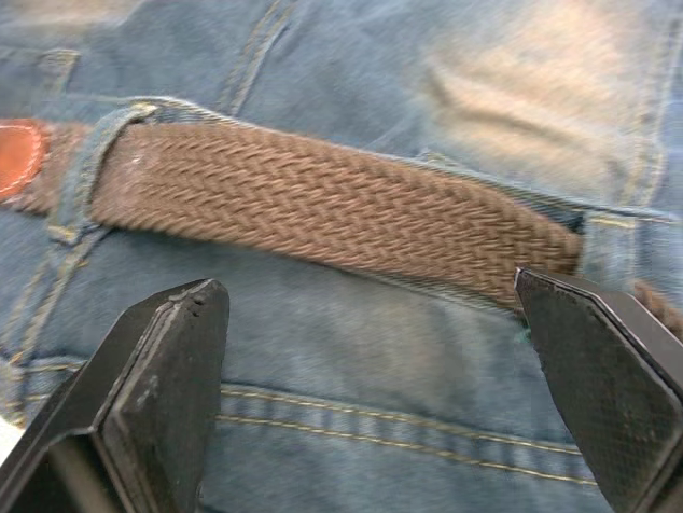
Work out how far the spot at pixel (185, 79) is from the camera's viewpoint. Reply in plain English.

Seen from the camera, the spot at pixel (185, 79) lies at a depth of 14.9 cm.

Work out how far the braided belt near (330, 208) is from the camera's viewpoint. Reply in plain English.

Seen from the camera, the braided belt near (330, 208) lies at a depth of 10.2 cm.

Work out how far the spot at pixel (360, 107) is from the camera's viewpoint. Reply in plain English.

Seen from the camera, the spot at pixel (360, 107) lies at a depth of 13.9 cm.

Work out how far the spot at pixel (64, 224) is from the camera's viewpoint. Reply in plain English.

Seen from the camera, the spot at pixel (64, 224) lies at a depth of 11.0 cm.

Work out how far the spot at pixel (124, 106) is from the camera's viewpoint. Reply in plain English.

Seen from the camera, the spot at pixel (124, 106) lies at a depth of 13.0 cm.

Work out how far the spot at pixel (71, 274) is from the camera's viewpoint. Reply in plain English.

Seen from the camera, the spot at pixel (71, 274) lies at a depth of 11.0 cm.

